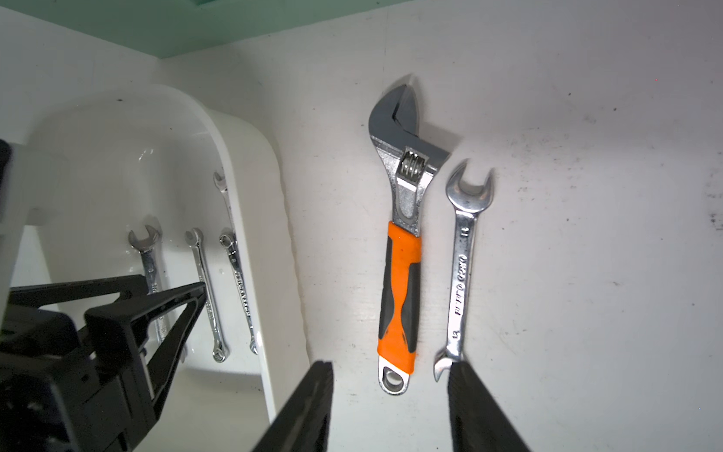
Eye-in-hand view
### Going by depth from the camera, is pixel (476, 55) the nearer one relative to pixel (324, 160)? Answer yes or no.
Yes.

### Going by depth from the camera, is pixel (294, 66) the nearer one relative to pixel (85, 374)? Answer yes or no.
No.

### Going by depth from the camera, is pixel (609, 331) the nearer one relative to pixel (120, 129)? Answer yes or no.
Yes.

